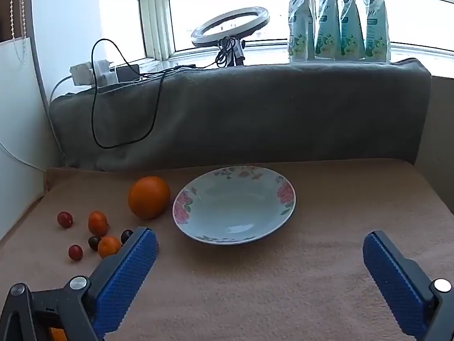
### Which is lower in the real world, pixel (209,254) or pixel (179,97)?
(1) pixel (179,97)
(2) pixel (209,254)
(2) pixel (209,254)

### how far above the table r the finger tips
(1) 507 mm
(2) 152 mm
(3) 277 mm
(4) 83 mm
(2) 152 mm

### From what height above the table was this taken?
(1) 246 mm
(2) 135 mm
(1) 246 mm

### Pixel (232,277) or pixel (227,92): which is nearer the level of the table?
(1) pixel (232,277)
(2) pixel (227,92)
(1) pixel (232,277)

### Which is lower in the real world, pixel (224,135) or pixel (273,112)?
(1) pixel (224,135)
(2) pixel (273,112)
(1) pixel (224,135)

